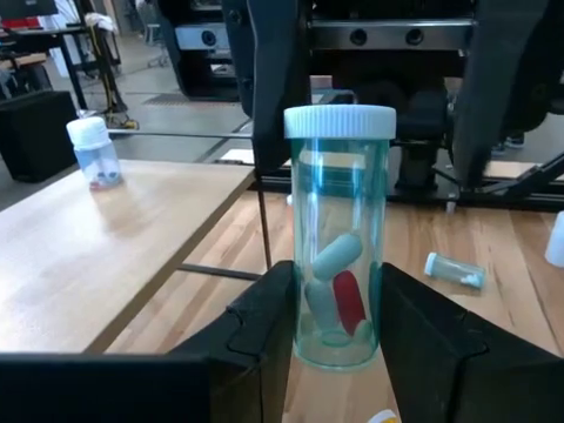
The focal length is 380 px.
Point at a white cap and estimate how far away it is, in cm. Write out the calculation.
Location: (328, 121)
Opposite edges: (284, 122), (395, 122)
Apparent span = 395 - 284 = 111 px
Real span ≈ 2.7 cm
Distance from the camera = focal length * real span / apparent span = 380 * 2.7 / 111 = 9.2 cm
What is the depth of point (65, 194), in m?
0.36
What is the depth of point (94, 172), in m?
0.37
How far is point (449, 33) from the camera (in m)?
0.12
